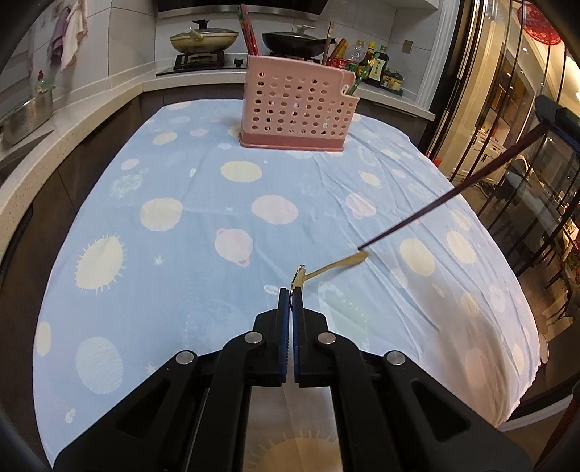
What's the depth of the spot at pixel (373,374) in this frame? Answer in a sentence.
In camera coordinates, the spot at pixel (373,374) has a depth of 6.4 cm.
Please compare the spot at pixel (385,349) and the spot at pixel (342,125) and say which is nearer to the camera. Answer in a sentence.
Of the spot at pixel (385,349) and the spot at pixel (342,125), the camera is closer to the spot at pixel (385,349).
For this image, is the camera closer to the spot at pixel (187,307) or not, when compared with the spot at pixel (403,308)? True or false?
True
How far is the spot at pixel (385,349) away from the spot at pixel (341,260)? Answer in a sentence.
From the spot at pixel (385,349) to the spot at pixel (341,260) it is 9.2 cm.
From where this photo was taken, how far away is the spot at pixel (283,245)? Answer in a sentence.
From the viewpoint of this photo, the spot at pixel (283,245) is 20.7 cm away.
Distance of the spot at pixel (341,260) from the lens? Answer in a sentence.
Relative to the camera, the spot at pixel (341,260) sits at a depth of 20.6 cm.
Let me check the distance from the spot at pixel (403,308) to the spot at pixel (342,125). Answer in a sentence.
Taking depth into account, the spot at pixel (403,308) and the spot at pixel (342,125) are 30.1 cm apart.
